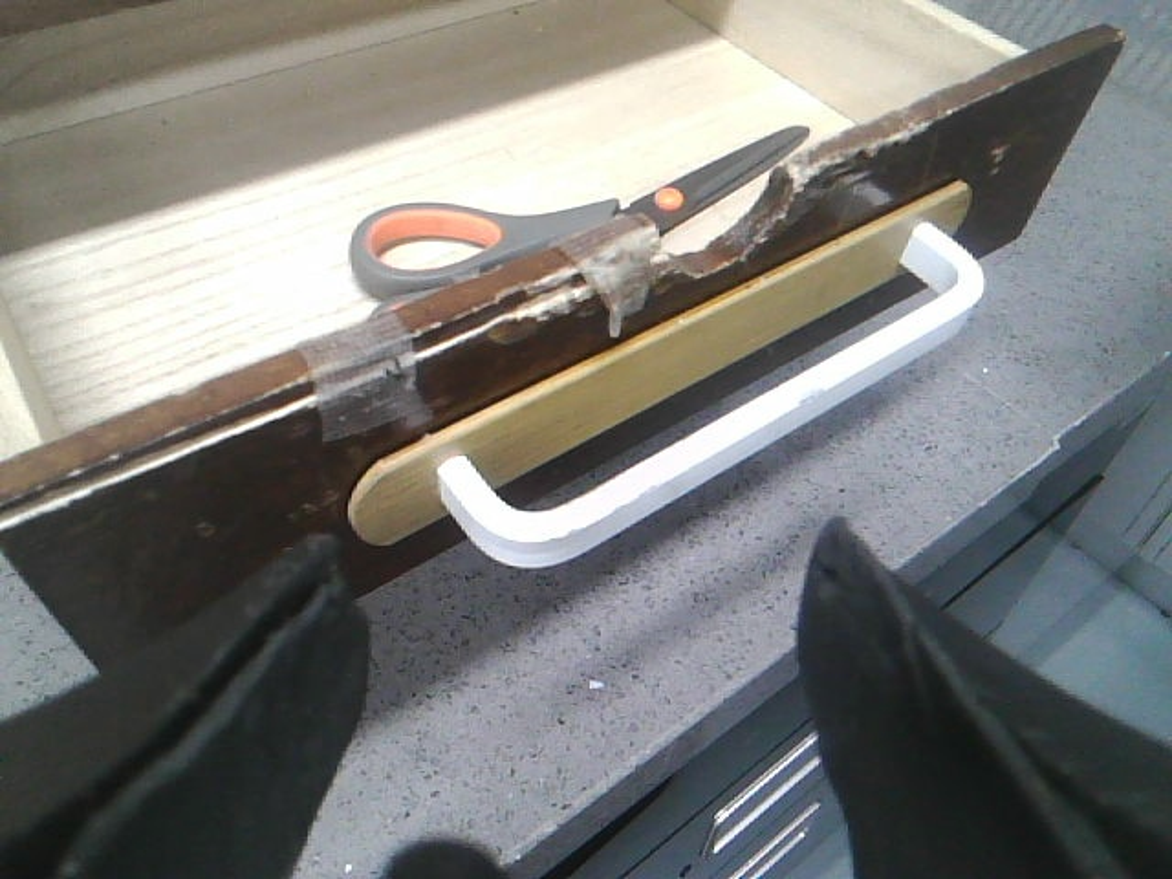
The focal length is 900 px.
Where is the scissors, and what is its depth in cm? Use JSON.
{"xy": [506, 237], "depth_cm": 28.3}
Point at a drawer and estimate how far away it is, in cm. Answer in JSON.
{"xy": [196, 151], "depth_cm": 33.3}
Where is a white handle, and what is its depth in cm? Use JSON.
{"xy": [522, 539], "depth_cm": 18.5}
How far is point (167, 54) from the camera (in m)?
0.35
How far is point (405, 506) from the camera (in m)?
0.20
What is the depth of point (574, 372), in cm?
20.2
